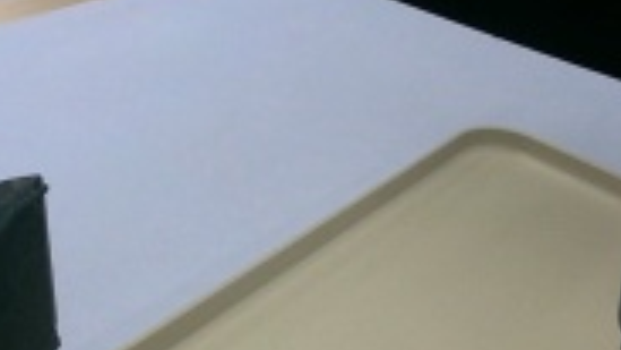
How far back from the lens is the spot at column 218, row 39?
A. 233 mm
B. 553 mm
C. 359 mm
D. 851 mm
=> B. 553 mm
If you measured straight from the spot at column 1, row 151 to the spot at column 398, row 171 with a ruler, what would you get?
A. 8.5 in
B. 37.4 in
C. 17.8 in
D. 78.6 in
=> A. 8.5 in
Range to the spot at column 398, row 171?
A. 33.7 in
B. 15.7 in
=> B. 15.7 in
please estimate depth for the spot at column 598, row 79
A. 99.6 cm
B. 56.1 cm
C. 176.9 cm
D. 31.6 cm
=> B. 56.1 cm
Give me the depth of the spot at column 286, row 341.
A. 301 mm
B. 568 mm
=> A. 301 mm
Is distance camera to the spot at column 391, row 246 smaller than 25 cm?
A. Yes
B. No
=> B. No
